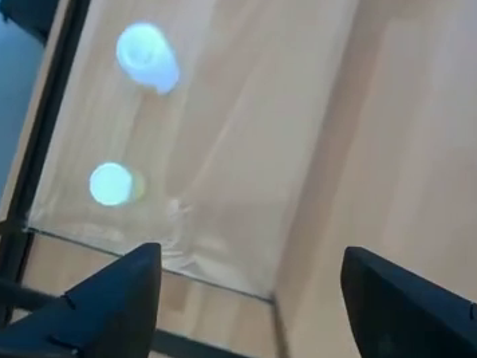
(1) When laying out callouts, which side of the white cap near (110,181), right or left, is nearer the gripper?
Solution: Right
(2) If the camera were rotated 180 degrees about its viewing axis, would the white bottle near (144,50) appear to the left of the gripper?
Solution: No
